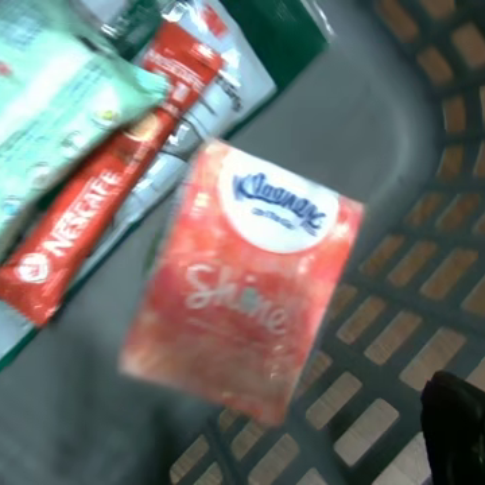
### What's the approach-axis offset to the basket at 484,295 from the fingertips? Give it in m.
0.064 meters

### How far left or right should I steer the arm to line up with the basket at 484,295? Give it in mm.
105 millimeters right

